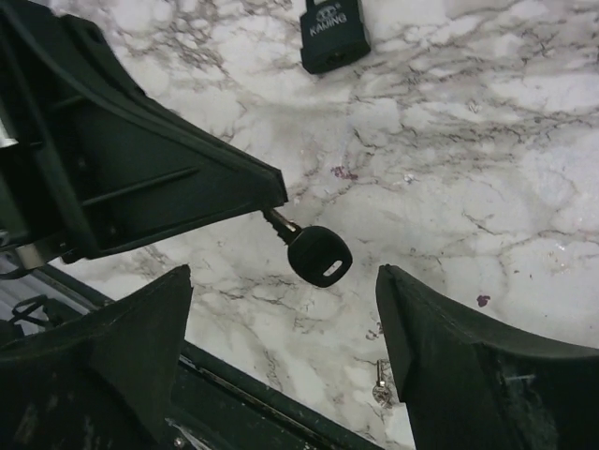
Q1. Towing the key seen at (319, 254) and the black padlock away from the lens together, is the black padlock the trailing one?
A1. no

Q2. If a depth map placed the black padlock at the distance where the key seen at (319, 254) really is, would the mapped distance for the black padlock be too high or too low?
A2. too low

